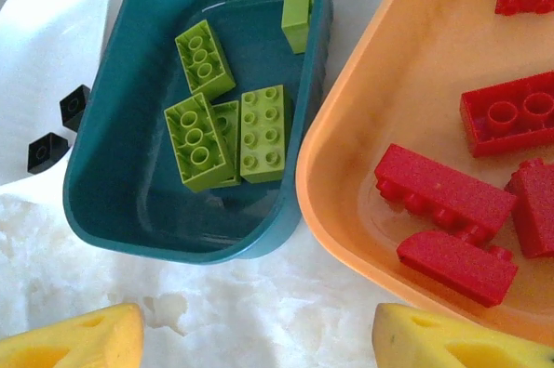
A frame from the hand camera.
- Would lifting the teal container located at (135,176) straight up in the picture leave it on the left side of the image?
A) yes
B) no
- A
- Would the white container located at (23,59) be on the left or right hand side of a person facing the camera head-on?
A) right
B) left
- A
